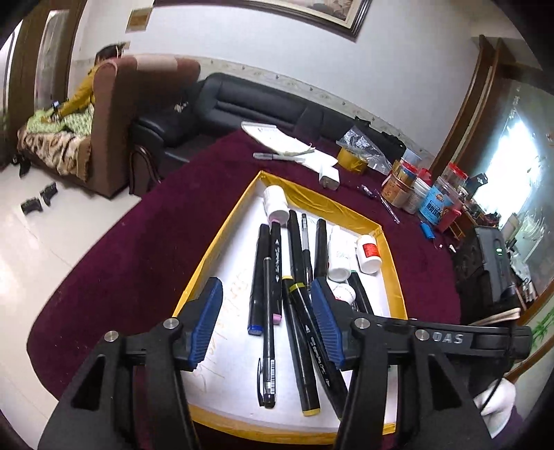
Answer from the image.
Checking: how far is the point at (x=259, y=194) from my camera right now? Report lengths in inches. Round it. 13
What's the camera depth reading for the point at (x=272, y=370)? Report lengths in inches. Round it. 6
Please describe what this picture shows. A black gripper is positioned at a cloth-covered table bearing a tray of dark pens or markers and small white containers, with sofas and a framed picture in the room behind.
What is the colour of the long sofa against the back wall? Black
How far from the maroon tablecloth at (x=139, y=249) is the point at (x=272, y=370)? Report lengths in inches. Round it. 7
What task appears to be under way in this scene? Handling or sorting items in a tray
